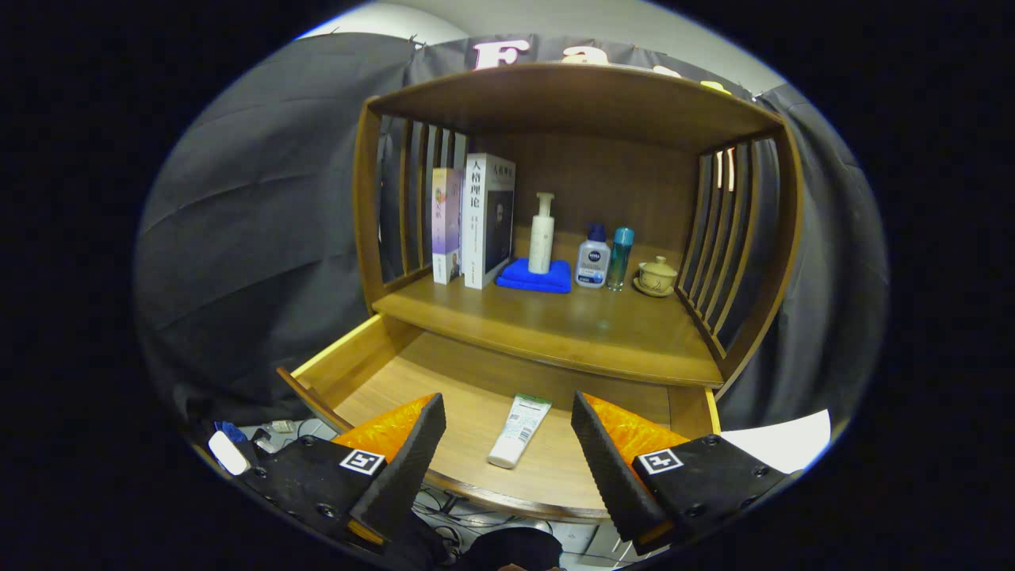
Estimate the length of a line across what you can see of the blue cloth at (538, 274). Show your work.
True size ≈ 13.0 cm
Endpoints: (502, 272), (570, 277)
Size in pixels = √((570 - 502)² + (277 - 272)²) = 68 px
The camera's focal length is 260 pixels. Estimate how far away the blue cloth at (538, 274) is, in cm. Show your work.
Distance = focal length · true size / size in pixels = 260 · 13.0 / 68 = 49.7 cm
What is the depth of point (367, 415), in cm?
29.6
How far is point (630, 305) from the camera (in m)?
0.427
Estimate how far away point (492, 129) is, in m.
0.467
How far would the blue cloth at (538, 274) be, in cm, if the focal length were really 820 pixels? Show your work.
Distance = focal length · true size / size in pixels = 820 · 13.0 / 68 = 156.8 cm
